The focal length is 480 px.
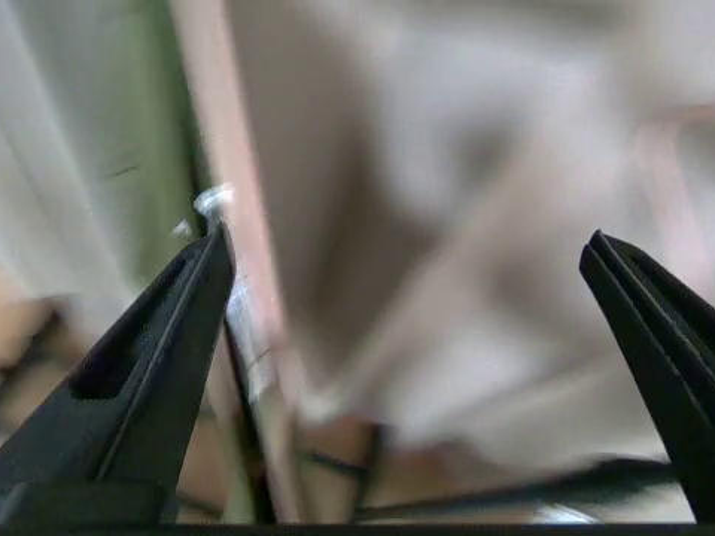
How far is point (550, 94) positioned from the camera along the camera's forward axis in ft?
0.93

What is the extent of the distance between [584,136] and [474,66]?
0.277ft

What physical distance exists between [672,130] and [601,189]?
6.0cm

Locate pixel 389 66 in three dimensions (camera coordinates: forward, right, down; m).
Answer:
(0.304, 0.021, -0.128)

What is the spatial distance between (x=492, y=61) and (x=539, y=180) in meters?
0.10

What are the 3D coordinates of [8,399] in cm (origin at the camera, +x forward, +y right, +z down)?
(90.8, -65.2, 24.7)

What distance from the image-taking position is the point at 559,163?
1.049ft

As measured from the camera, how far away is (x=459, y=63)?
0.933ft

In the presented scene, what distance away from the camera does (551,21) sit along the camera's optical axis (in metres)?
0.25

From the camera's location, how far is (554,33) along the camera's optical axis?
25.5 cm

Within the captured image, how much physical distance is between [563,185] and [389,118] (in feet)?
0.43

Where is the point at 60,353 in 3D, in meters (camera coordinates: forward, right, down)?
(0.959, -0.585, 0.169)

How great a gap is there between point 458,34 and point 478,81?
3.3 cm

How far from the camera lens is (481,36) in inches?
10.50

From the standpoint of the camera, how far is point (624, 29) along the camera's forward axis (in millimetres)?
244

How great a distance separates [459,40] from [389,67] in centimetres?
5.0

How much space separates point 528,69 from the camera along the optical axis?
0.27 m

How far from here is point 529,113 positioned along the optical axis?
298mm
